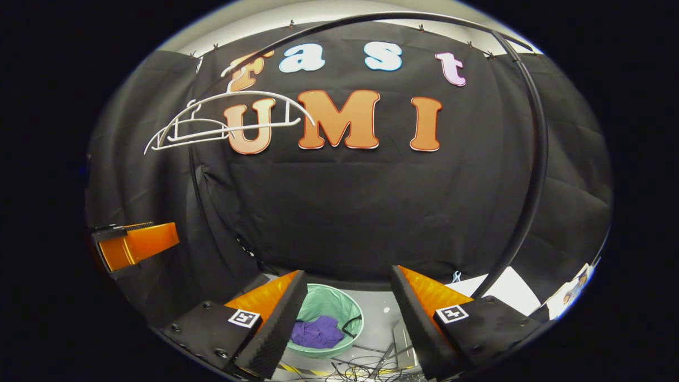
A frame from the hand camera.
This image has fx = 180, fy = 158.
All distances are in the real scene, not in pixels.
Question: The point at (294,297) is how far from the point at (458,308)? Round it. Say it as you would aloud.
Answer: eleven centimetres

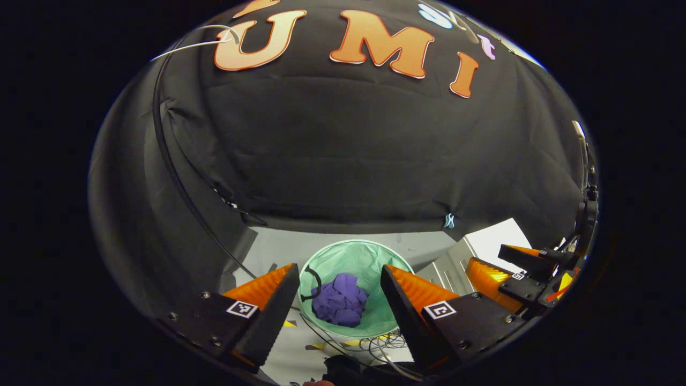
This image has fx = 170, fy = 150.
Question: The point at (417,159) is how far from the point at (406,232)? Round it. Say it as you would aloud.
Answer: sixty-one centimetres

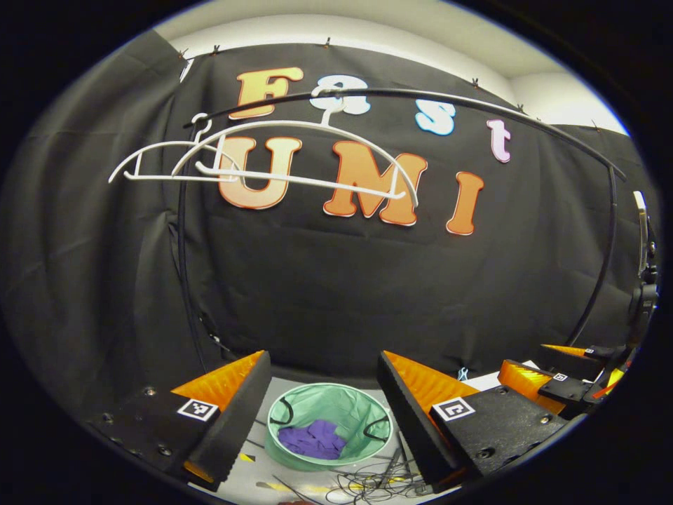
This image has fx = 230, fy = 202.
Question: The point at (177,128) is how far from the point at (307,225)? Round it. Say it as you would aloud.
Answer: seventy-four centimetres

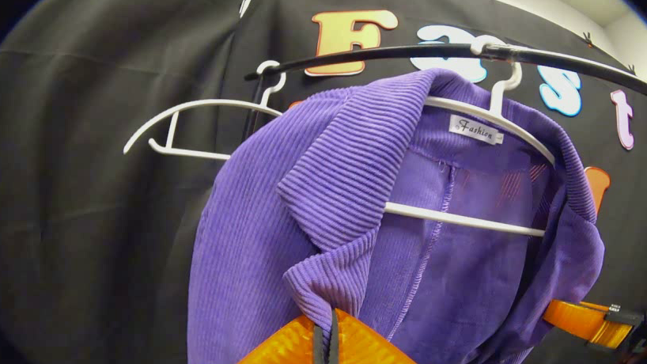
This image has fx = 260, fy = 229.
Question: The point at (377,119) is how far from the point at (225,276)? Round it. Say it as you would aloud.
Answer: fourteen centimetres

